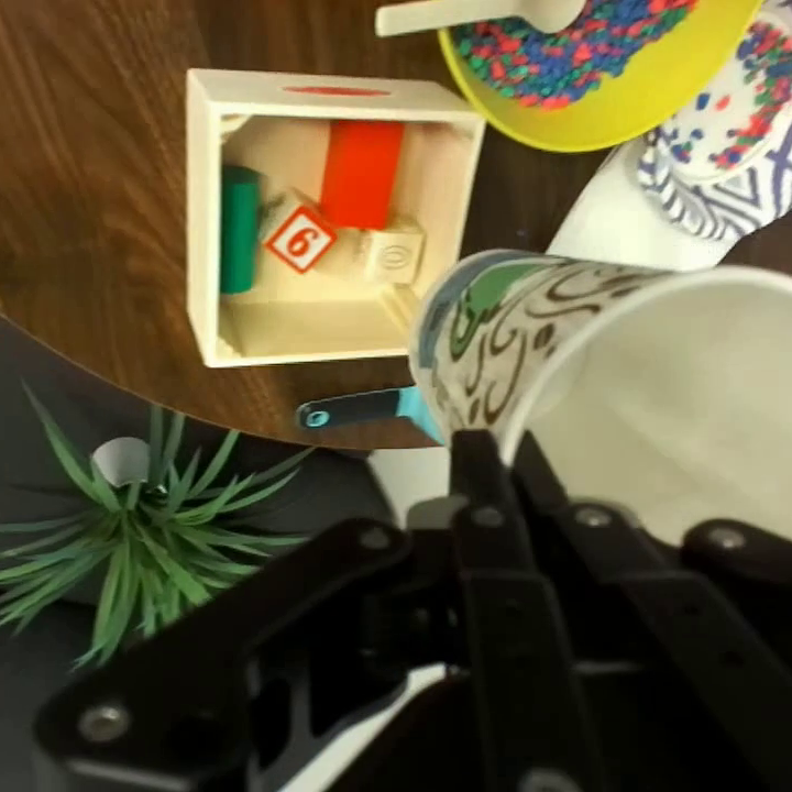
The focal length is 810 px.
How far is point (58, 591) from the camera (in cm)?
120.7
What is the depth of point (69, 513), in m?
1.324
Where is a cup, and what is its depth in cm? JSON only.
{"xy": [688, 383], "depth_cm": 21.0}
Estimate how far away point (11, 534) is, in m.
1.319
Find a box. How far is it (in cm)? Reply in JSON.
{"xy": [317, 315], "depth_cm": 46.3}
